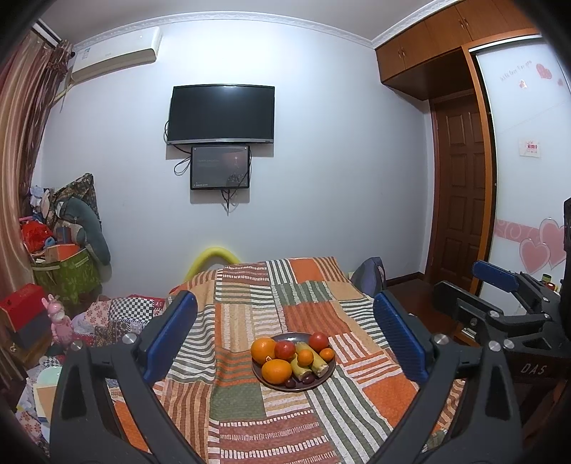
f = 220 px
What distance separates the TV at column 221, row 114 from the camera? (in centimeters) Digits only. 128.1
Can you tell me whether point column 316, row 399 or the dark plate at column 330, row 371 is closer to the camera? point column 316, row 399
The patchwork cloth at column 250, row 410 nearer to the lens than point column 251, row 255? yes
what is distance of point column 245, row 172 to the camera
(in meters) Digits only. 1.395
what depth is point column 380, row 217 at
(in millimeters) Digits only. 1867
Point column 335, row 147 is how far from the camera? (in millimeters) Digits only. 1620
